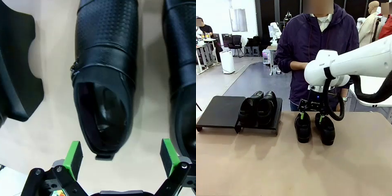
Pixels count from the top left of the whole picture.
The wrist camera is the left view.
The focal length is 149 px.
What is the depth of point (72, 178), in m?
0.086
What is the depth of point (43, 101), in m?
0.281
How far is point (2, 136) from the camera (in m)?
0.375
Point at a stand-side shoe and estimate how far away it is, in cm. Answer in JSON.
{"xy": [105, 82], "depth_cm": 13.6}
